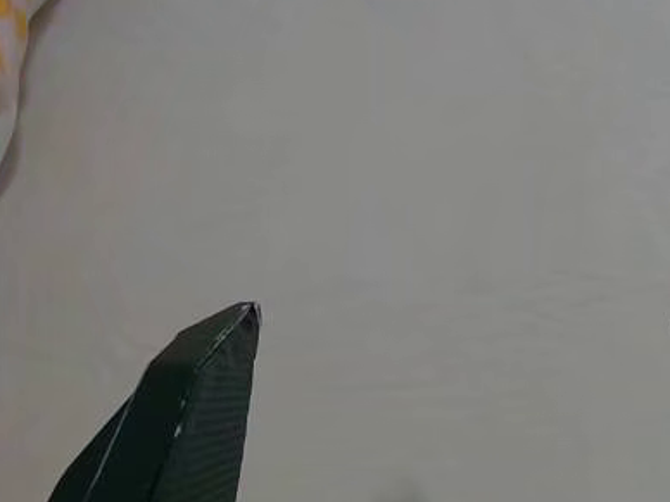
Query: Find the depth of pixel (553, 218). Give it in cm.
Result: 27.4
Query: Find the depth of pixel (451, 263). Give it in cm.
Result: 25.9
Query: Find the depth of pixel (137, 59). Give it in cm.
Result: 34.2
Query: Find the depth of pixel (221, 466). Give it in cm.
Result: 9.1
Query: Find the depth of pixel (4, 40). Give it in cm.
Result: 28.9
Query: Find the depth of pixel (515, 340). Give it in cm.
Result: 23.5
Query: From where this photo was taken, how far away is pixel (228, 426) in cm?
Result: 9.5
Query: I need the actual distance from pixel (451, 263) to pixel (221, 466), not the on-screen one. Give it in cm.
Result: 17.9
